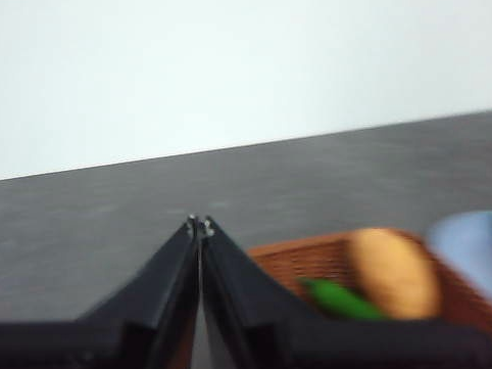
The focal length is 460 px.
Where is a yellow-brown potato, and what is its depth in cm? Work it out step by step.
Pixel: (391, 274)
Edge pixels: (357, 285), (431, 261)
Size in pixels = √((431 - 357)² + (285 - 261)²) = 78 px
True size ≈ 7.3 cm
Depth = focal length · true size / size in pixels = 460 · 7.3 / 78 = 43.1 cm
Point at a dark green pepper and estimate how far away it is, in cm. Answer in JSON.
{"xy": [344, 301], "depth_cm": 42.3}
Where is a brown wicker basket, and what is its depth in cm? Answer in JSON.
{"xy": [294, 255], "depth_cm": 47.6}
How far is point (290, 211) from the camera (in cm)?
63.8
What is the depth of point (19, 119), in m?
0.76
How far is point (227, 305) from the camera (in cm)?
8.6
